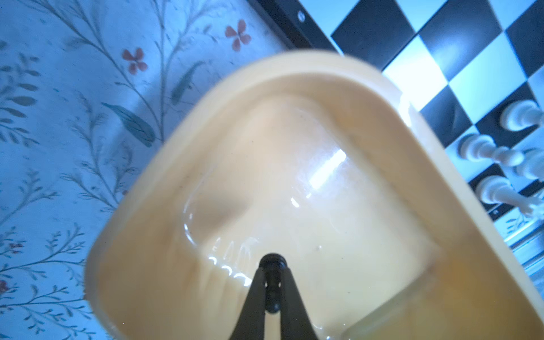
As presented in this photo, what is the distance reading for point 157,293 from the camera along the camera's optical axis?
0.372 feet

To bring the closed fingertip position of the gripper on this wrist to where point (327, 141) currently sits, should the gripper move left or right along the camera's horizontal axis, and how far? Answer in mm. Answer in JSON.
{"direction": "right", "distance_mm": 38}

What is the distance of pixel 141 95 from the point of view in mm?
118

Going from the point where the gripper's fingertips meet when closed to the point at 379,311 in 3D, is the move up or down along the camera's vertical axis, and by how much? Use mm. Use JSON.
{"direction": "down", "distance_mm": 78}

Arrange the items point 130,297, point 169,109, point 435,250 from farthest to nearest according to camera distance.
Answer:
1. point 435,250
2. point 169,109
3. point 130,297

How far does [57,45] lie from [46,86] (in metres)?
0.025

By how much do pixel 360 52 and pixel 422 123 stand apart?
0.058 metres

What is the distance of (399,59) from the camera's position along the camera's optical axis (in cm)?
10.2

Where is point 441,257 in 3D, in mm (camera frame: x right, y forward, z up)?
(144, 161, -69)

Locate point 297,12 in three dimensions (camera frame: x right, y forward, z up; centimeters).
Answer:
(1.3, 9.4, 7.2)

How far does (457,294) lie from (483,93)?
0.492 ft

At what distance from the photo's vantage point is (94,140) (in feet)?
0.415

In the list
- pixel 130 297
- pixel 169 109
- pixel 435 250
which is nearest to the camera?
pixel 130 297

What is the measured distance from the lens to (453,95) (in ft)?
0.356

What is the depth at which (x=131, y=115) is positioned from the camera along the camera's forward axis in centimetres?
12.2

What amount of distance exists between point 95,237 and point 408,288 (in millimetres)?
275

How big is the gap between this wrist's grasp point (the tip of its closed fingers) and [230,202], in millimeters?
62

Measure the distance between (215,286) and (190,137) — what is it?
5.14 inches

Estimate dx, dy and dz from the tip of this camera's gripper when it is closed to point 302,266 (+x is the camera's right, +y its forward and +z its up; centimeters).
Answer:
(2.6, 6.9, -2.6)

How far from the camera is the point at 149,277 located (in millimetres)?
111

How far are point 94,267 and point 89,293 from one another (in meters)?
0.016

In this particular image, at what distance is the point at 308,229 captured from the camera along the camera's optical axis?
0.496 feet

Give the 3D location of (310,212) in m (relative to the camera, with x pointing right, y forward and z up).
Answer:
(0.029, 0.146, -0.030)

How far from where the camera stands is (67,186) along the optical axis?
13.7 cm

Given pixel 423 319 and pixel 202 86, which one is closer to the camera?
pixel 202 86

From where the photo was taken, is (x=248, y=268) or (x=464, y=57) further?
(x=248, y=268)
